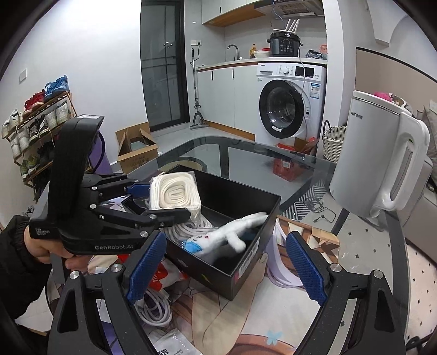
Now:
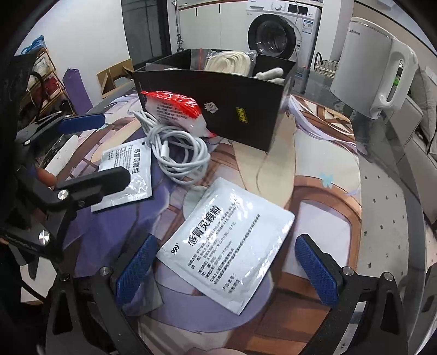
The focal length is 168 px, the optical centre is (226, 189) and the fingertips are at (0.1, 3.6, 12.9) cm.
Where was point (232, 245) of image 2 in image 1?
out of view
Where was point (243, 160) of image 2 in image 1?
[198, 314]
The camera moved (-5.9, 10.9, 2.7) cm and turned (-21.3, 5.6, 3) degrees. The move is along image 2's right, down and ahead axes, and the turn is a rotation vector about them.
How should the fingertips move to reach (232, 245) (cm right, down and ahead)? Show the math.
Same point in image 1: out of view, so can't triangulate
Depth ≈ 11.1 cm
Right of the camera ≈ 0.4 cm
Down from the camera ≈ 3.9 cm
Offset = (right, down, depth) − fingertips = (0.4, 3.9, 11.1) − (0.1, 3.6, 12.9) = (0.3, 0.3, -1.8) cm
If I closed now, would that point be between the fingertips? yes
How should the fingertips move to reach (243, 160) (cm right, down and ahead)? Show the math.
Same point in image 1: (198, 314)
Lens distortion: too large to triangulate
Depth ≈ 15.9 cm
Right of the camera = (x − centre x) × depth / focal length = (243 − 226) × 15.9 / 168 = 1.6 cm
Down from the camera = (y − centre y) × depth / focal length = (160 − 189) × 15.9 / 168 = -2.7 cm
Offset = (right, down, depth) − fingertips = (1.6, -2.7, 15.9) − (0.1, 3.6, 12.9) = (1.5, -6.3, 3.0) cm
If I closed now, would that point be between the fingertips? no
